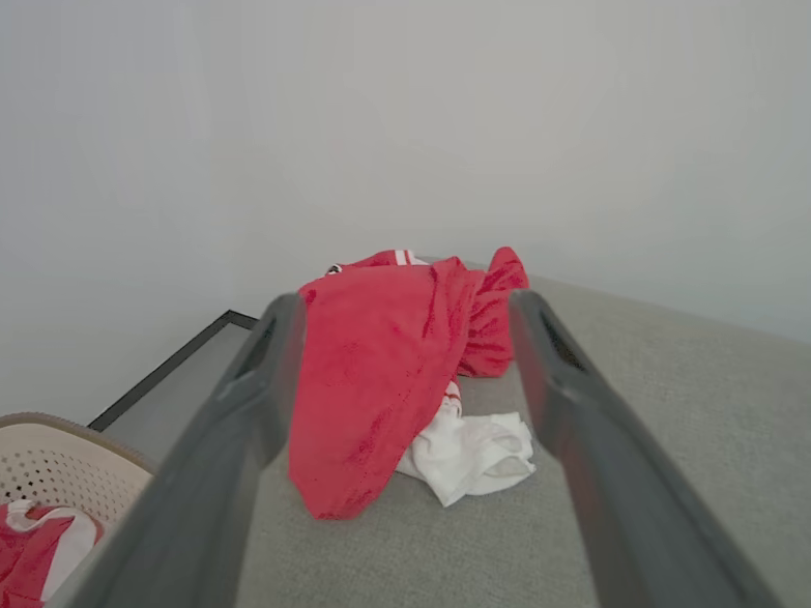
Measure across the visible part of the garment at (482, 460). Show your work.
Actual size ~ 6.1 cm
Edge pixels: (428, 425), (517, 483)
Size in the image = sqrt((517 - 428)**2 + (483 - 425)**2) = 106 px
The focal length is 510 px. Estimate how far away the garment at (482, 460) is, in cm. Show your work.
Depth = focal length * actual size / size in the image = 510 * 6.1 / 106 = 29.3 cm
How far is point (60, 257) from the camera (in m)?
0.633
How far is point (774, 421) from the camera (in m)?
0.334
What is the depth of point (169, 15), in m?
0.690
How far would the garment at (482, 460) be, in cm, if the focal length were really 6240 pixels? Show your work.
Depth = focal length * actual size / size in the image = 6240 * 6.1 / 106 = 359.1 cm
